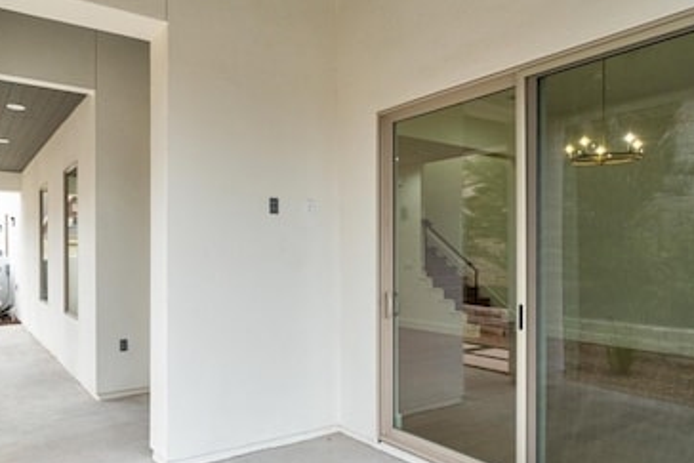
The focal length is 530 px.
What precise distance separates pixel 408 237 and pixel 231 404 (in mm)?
1627

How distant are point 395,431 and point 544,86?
7.55 feet

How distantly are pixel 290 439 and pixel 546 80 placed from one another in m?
2.76

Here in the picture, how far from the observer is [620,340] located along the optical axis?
8.42 ft

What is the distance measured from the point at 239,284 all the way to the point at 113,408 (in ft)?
6.60

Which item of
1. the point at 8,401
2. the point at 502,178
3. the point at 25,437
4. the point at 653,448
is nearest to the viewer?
the point at 653,448

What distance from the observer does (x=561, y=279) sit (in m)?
2.78

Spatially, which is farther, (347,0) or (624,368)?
(347,0)

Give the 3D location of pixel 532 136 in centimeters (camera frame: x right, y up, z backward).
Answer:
(94, 48, -290)

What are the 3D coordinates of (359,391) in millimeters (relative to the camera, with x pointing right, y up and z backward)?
(73, -1163, -3794)

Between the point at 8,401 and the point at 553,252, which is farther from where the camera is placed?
the point at 8,401

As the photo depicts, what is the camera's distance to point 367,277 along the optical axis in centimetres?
378

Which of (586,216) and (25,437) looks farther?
(25,437)

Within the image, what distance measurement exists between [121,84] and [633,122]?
4.26 m

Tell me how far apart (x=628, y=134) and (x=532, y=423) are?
4.84 feet

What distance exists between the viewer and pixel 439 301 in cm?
344

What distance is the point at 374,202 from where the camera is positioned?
147 inches

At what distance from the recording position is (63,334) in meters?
6.07

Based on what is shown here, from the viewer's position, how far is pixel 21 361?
6.38m

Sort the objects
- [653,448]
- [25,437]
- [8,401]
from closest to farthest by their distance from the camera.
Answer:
[653,448]
[25,437]
[8,401]

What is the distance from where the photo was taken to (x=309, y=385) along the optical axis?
3.82m

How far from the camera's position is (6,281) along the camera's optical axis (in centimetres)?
1076

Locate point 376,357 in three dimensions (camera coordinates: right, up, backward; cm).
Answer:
(19, -88, -368)
